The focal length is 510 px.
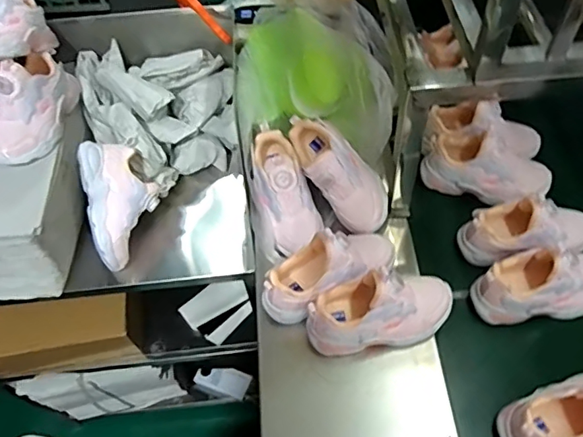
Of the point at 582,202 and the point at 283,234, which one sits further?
the point at 582,202

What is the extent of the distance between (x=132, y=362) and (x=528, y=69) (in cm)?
91.0

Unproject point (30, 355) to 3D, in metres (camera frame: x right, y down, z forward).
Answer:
(-0.507, 0.266, 1.011)

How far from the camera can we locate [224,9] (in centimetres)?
86.9

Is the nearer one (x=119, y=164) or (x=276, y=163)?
(x=276, y=163)

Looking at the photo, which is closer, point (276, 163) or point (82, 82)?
point (276, 163)

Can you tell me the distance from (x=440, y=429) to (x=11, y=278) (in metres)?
0.64

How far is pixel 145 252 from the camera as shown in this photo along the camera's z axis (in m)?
0.85

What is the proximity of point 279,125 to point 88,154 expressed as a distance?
290mm

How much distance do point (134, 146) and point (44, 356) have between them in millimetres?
495

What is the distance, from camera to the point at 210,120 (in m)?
0.91

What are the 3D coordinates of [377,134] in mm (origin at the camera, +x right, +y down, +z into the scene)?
(135, -131, 784)

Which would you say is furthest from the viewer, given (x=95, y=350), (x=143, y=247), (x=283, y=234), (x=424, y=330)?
(x=95, y=350)

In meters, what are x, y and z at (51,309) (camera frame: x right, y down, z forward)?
(-0.461, 0.176, 0.999)

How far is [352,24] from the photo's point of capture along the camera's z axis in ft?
3.03

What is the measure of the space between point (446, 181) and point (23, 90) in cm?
66.9

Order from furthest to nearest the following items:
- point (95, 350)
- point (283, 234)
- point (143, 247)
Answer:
point (95, 350)
point (143, 247)
point (283, 234)

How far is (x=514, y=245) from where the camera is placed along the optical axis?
2.254ft

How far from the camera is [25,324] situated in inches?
39.30

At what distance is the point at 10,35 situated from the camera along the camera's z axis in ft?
2.50

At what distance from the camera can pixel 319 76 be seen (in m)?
0.77

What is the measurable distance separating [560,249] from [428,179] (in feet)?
0.86

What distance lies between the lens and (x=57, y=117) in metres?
0.83
